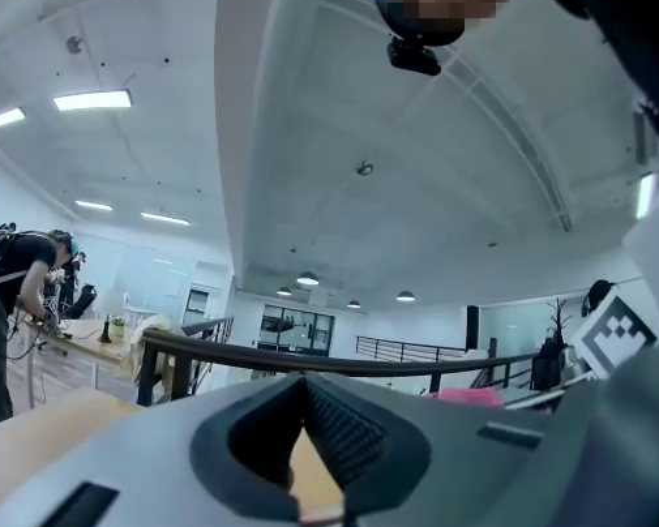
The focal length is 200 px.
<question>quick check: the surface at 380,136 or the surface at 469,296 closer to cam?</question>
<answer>The surface at 380,136.</answer>
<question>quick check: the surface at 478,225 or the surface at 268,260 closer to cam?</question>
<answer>The surface at 478,225.</answer>
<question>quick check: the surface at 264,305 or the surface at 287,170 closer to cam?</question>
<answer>The surface at 287,170.</answer>
